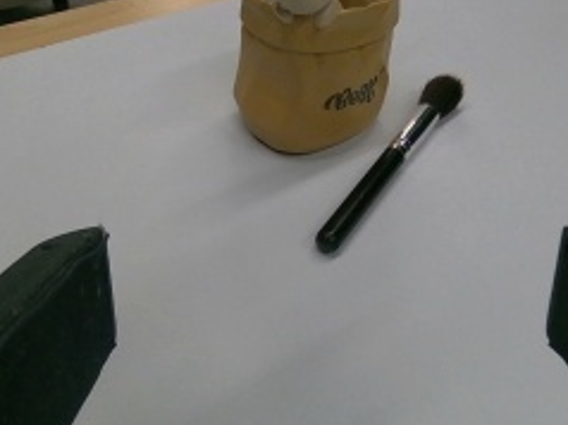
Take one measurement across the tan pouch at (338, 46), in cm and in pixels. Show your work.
Real size ~ 7.4 cm
Opposite edges: (243, 39), (390, 51)
Size in pixels = sqrt((390 - 243)**2 + (51 - 39)**2) = 147 px
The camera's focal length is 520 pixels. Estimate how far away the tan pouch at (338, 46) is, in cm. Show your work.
Distance from the camera = focal length * real size / size in pixels = 520 * 7.4 / 147 = 26.2 cm
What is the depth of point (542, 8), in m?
0.411
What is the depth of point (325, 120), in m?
0.263
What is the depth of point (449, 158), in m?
0.280
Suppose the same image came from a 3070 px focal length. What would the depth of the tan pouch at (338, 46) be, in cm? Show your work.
Distance from the camera = focal length * real size / size in pixels = 3070 * 7.4 / 147 = 154.5 cm
